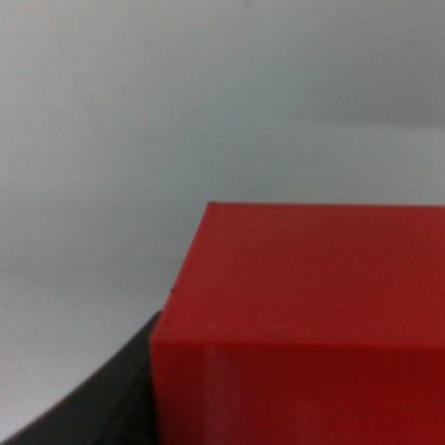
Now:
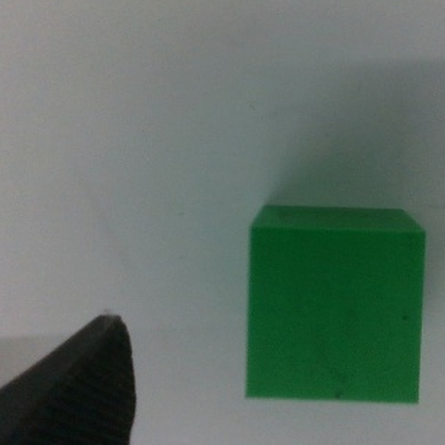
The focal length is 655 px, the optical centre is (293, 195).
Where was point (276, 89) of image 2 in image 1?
out of view
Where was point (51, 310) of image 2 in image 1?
out of view
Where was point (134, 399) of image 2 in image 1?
on the gripper
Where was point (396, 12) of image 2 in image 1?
out of view
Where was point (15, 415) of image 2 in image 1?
on the gripper
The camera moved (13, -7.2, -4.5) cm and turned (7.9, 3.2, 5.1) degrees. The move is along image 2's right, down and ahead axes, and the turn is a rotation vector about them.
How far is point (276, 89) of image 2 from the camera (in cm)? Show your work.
Match in image 1: out of view, so can't triangulate
Depth ≈ 22.3 cm
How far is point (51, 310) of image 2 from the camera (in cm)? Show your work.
Match in image 1: out of view, so can't triangulate
Depth ≈ 23.3 cm
